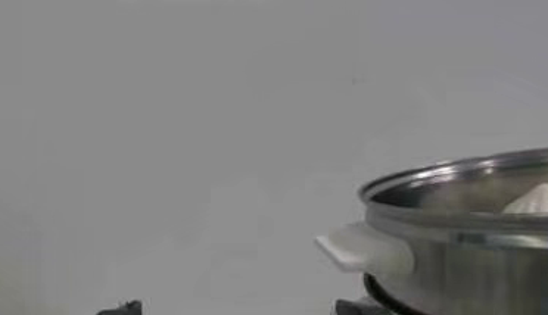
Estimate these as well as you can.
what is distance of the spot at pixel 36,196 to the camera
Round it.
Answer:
~63 cm
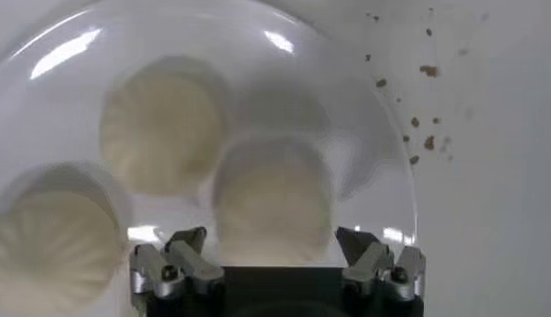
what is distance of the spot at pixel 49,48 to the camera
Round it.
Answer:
~21 cm
